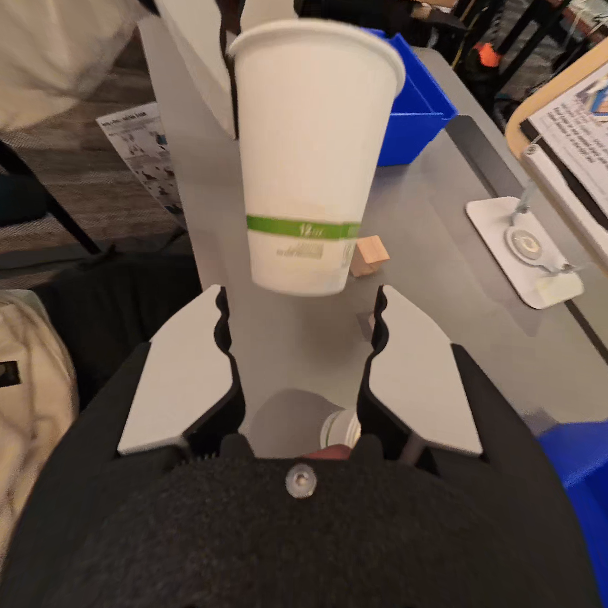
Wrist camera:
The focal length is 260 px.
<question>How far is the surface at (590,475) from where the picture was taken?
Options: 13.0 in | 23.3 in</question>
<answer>13.0 in</answer>
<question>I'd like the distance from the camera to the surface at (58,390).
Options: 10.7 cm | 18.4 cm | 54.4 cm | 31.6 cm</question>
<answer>31.6 cm</answer>
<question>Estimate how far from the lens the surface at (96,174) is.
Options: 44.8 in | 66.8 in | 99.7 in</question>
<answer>44.8 in</answer>
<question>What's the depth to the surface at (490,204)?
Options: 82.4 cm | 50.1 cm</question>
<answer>50.1 cm</answer>
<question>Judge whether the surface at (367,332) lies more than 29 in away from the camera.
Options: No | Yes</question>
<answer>No</answer>
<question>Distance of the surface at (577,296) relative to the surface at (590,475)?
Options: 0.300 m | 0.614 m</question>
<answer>0.300 m</answer>
